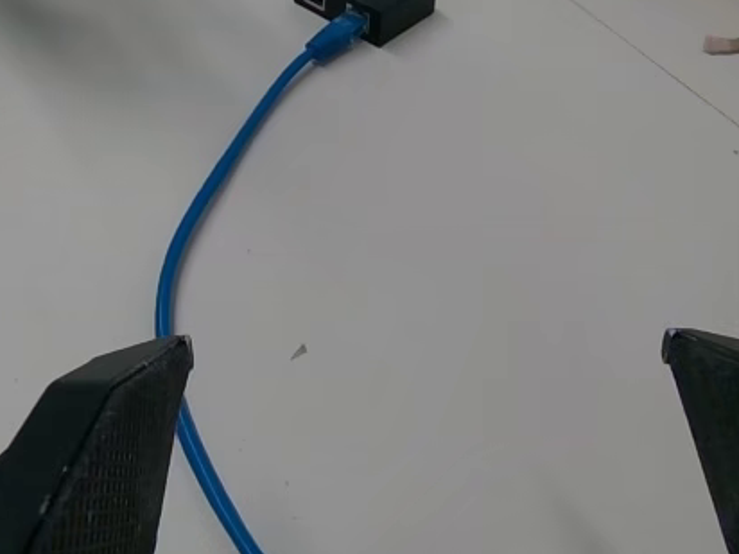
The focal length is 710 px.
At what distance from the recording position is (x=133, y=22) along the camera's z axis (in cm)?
31.3

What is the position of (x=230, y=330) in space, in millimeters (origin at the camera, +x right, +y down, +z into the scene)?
(-43, 17, 216)

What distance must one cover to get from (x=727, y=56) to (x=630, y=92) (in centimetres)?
6.2

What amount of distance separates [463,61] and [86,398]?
0.27m

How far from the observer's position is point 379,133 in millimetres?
279

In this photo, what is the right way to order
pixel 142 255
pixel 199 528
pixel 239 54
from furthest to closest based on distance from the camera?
1. pixel 239 54
2. pixel 142 255
3. pixel 199 528

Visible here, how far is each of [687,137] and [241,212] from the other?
0.19 metres

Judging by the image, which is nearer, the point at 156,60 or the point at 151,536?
the point at 151,536

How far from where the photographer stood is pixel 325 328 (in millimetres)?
219

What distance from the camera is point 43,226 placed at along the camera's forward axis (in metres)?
0.23

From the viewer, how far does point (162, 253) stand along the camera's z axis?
23.2cm

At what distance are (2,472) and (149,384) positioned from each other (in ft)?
0.07

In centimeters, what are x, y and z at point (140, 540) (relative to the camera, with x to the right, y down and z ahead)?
(-2.6, 3.0, 7.9)

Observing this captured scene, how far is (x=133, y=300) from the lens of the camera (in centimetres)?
22.0

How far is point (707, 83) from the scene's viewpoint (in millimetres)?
318

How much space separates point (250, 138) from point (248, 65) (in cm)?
4.6

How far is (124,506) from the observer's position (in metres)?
0.07

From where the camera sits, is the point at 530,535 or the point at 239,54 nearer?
the point at 530,535

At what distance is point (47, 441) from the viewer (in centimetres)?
6.7

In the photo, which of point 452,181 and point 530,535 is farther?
point 452,181

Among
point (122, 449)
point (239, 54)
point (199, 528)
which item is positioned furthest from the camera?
point (239, 54)

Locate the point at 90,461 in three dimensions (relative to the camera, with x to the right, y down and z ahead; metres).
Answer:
(-0.027, 0.018, 0.067)

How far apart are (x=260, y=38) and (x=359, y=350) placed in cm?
16.6
